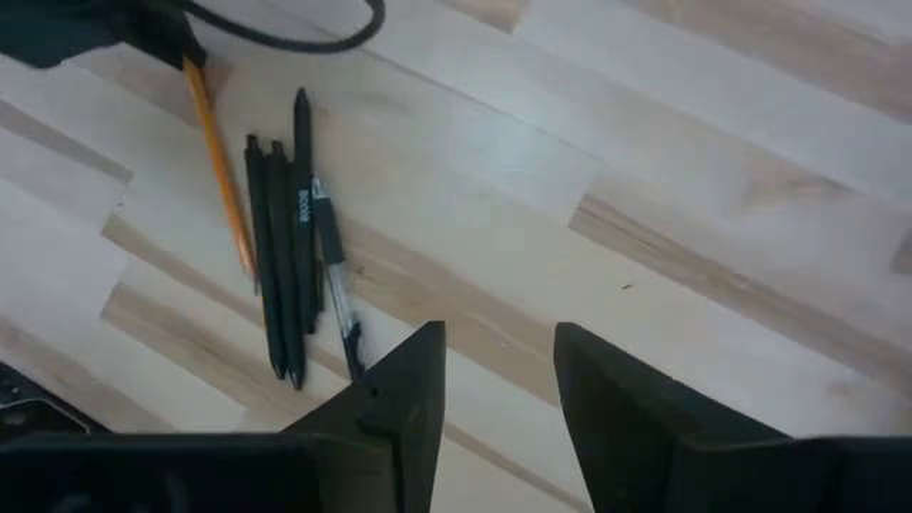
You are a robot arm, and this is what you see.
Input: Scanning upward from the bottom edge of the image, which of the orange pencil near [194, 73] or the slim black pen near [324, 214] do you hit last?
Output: the orange pencil
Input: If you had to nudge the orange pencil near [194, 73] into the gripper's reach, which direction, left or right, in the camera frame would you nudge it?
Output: right
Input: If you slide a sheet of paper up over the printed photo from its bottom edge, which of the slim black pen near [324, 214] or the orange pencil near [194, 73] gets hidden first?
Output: the slim black pen
